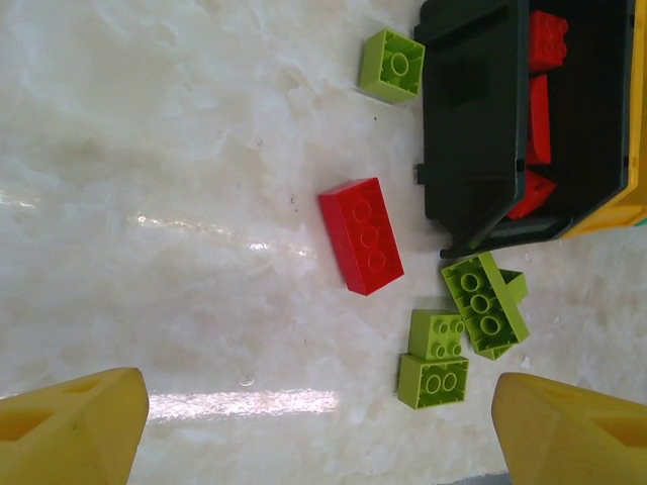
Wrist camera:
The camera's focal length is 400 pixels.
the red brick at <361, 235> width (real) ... 3.8 centimeters.
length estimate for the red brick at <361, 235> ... 6.5 centimeters.
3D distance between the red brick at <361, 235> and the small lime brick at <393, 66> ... 10.8 centimeters.
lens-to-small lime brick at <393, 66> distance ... 24.4 centimeters.
